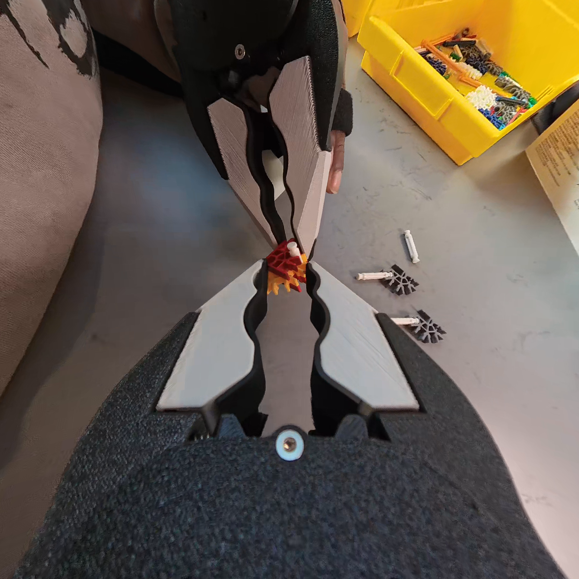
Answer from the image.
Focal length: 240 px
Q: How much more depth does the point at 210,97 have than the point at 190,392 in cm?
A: 7.3 cm
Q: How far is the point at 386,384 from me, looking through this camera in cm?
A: 6.9 cm
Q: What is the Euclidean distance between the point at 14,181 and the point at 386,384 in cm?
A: 20.3 cm
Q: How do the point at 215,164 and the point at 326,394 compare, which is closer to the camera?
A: the point at 326,394
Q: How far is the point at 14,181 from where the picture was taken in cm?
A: 13.0 cm
